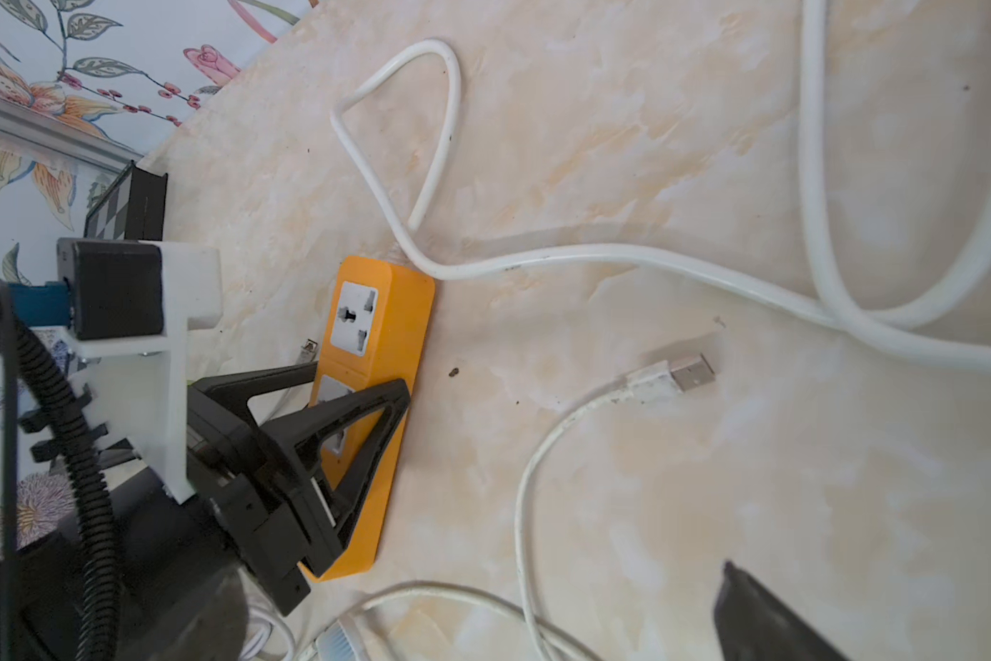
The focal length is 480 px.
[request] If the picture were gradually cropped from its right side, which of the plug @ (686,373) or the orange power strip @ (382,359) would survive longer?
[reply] the orange power strip
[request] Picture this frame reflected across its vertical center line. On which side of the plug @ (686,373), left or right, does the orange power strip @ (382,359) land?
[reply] right
